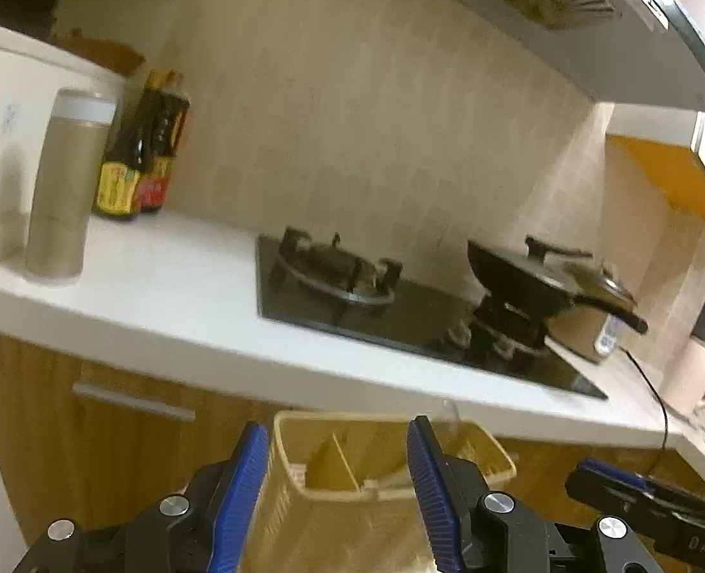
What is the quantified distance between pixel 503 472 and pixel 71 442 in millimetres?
465

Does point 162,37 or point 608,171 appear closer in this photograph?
point 162,37

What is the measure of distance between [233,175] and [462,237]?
1.963ft

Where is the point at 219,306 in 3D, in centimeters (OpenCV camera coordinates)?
(-15.0, 2.1, 42.8)

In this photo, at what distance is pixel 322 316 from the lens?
50.7 cm

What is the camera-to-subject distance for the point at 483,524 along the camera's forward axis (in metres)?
0.070

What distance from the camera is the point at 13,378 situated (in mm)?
308

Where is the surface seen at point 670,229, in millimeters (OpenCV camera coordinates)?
(1255, -269, 1177)

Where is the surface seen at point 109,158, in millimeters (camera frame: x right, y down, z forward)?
(-395, -223, 538)

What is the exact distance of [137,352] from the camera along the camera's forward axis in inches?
12.88

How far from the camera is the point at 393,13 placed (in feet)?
2.546

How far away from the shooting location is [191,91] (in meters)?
0.741

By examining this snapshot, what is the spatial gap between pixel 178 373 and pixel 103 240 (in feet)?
0.925

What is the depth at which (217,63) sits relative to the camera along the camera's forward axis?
28.85 inches

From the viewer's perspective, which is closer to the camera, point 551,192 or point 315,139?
point 315,139

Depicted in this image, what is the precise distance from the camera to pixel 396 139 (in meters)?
0.892

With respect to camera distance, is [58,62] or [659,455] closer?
[58,62]

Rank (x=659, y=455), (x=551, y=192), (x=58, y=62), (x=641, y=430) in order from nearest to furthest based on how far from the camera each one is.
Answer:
1. (x=58, y=62)
2. (x=641, y=430)
3. (x=659, y=455)
4. (x=551, y=192)

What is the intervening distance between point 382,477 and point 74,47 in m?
0.818

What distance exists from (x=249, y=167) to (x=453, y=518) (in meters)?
0.865

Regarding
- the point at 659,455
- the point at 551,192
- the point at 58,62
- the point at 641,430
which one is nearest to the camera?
the point at 58,62

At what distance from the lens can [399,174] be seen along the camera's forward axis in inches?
36.33

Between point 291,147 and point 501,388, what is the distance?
65.9 centimetres
